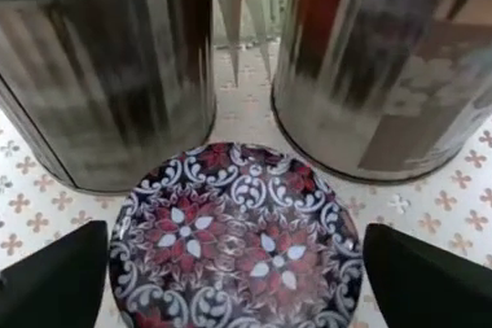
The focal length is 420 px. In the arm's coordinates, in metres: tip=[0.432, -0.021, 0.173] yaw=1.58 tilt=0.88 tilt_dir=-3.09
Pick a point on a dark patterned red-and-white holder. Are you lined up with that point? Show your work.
Dark patterned red-and-white holder: at (234, 261)
Going straight down, the gripper lands at: (241, 243)
Gap right in the image ≈ -0.003 m
Gap up in the image ≈ -0.010 m
Image right, in the arm's axes = (cos(yaw), sin(yaw)) = (cos(1.58), sin(1.58)) = (-0.009, 1.000)
Image up, in the arm's axes = (-sin(yaw), cos(yaw)) = (-1.000, -0.009)
Move = gap right × image right + gap up × image up = -0.003 × (-0.009, 1.000) + (-0.010) × (-1.000, -0.009) = (0.010, -0.003) m
New position = tip + move = (0.432, -0.021) + (0.010, -0.003) = (0.442, -0.024) m
Length of the move = √(0.010² + (-0.003)²) = 0.010 m
Lined up (within 0.02 m)? 0.010 < 0.02, so yes
